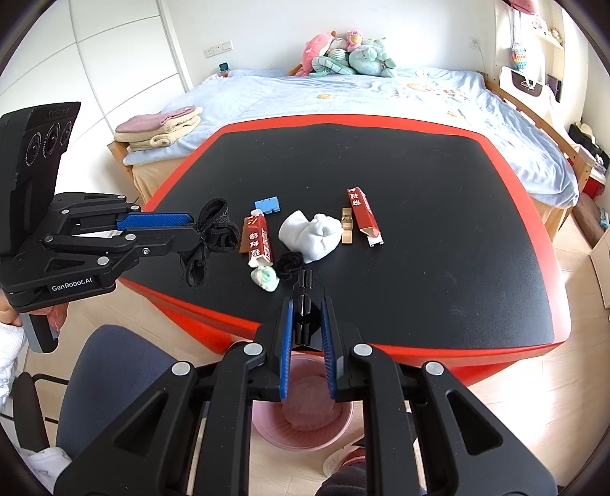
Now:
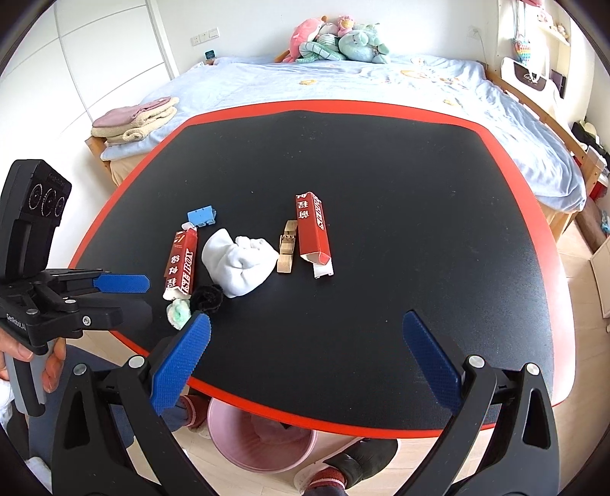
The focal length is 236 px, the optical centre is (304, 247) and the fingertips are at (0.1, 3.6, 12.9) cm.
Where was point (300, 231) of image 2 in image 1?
[356, 213]
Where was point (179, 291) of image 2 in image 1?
[263, 259]
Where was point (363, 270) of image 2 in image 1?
[402, 241]
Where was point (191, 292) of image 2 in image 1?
[273, 259]
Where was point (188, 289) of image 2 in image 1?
[269, 258]
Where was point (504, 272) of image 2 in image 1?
[507, 250]
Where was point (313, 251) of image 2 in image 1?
[369, 226]
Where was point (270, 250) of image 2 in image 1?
[340, 224]
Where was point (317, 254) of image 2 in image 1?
[371, 228]
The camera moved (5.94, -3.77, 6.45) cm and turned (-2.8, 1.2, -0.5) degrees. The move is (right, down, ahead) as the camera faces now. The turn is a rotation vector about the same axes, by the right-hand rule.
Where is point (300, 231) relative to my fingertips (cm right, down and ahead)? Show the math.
Match in image 1: (356, 213)
Lens distortion: small
Without the rotation = (356, 213) rotated by (2.8, -1.2, 0.5) degrees = (352, 202)
Disparity in x = 352 - 300 = 52 px
Pixels from centre = 352 - 304 = 48 px
Depth = (focal length · move right - pixels from centre · move ahead) / disparity = (236 · 5.94 - 48 · 6.45) / 52 = (1401.84 - 309.6) / 52 = 1092.24 / 52 = 21.0 cm
Right of the camera = (x - centre x) · depth / focal length = (300 - 304) · 21.0 / 236 = -0.4 cm
Down from the camera = (y - centre y) · depth / focal length = (231 - 247) · 21.0 / 236 = -1.4 cm
From the fingertips = (right, down, depth) - fingertips = (-0.4, -1.4, 21.0) - (0.1, 3.6, 12.9) = (-0.5, -5.0, 8.1) cm
Between the fingers? no
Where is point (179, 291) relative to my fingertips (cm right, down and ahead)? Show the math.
Match in image 1: (263, 259)
Lens distortion: too large to triangulate
Depth ≈ 18.1 cm
Right of the camera ≈ -10.8 cm
Down from the camera ≈ 3.9 cm
From the fingertips = (right, down, depth) - fingertips = (-10.8, 3.9, 18.1) - (0.1, 3.6, 12.9) = (-10.9, 0.3, 5.2) cm
Between the fingers? no
